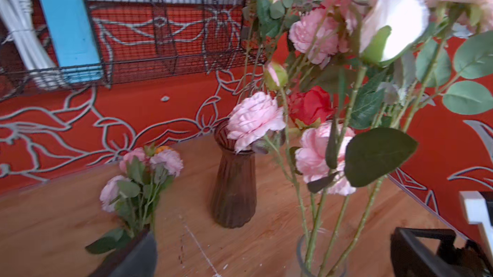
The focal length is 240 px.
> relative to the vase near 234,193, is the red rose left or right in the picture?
right
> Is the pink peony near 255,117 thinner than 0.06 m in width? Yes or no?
yes
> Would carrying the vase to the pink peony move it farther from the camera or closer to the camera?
closer
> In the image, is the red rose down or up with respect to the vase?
up
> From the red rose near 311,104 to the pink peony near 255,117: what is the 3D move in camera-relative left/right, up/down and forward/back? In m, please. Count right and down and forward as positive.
[-0.07, 0.01, -0.06]
